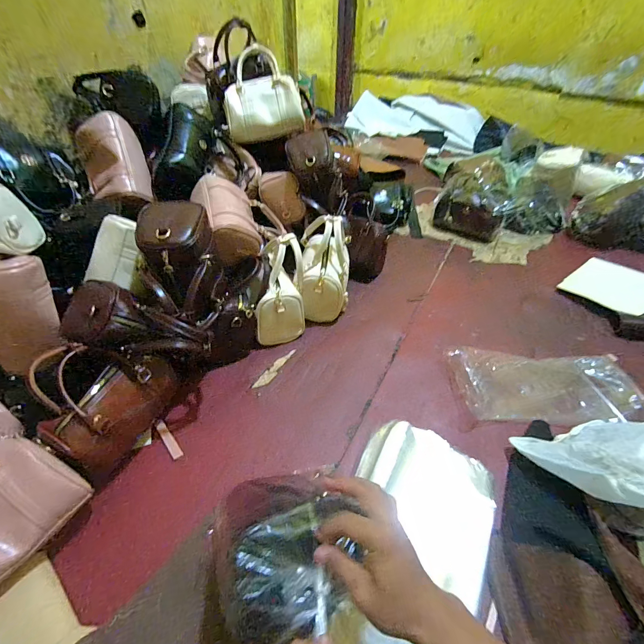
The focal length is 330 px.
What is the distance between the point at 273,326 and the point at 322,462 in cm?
32.9

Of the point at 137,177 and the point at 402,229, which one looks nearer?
the point at 137,177

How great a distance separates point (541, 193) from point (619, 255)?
0.365 metres

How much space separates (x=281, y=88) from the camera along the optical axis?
995 mm

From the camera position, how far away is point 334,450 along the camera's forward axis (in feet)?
2.059

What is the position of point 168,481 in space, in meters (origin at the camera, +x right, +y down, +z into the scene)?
(-0.272, 0.282, 0.589)

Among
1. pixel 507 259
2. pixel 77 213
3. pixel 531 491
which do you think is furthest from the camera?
pixel 507 259

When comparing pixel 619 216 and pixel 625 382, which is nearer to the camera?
pixel 625 382

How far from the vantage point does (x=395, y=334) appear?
869 mm

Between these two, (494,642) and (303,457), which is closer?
(494,642)

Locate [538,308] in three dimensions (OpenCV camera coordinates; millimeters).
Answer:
(656, -40, 1006)

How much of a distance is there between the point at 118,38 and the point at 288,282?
1.021 meters

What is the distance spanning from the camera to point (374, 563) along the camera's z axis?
29.4 cm

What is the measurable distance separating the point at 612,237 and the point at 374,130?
1.880 meters

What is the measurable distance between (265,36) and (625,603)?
88.40 inches

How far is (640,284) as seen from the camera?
1.037 m

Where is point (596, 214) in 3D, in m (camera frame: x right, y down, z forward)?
(1.030, -0.405, 1.247)

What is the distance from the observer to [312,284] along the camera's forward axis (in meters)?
0.821

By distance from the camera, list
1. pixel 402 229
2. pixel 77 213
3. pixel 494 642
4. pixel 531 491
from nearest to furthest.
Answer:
pixel 494 642
pixel 531 491
pixel 77 213
pixel 402 229

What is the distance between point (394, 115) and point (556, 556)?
266.5cm

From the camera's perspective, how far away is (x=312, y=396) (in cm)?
72.3

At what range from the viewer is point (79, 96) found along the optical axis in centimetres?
97.6

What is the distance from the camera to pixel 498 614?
470 millimetres
